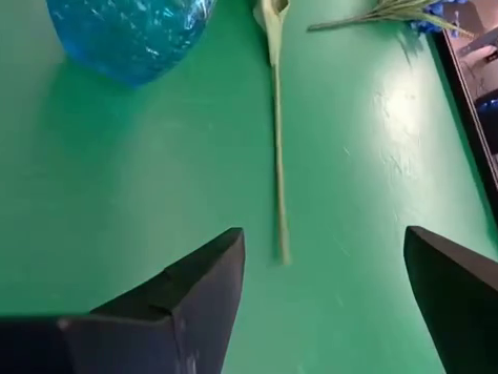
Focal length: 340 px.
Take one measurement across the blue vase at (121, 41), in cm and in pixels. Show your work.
Real size ≈ 7.0 cm
Edges: (61, 41), (196, 41)
Size in the image = 196 − 61 = 135 px
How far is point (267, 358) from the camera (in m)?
0.227
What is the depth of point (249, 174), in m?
0.258
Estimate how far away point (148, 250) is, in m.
0.200
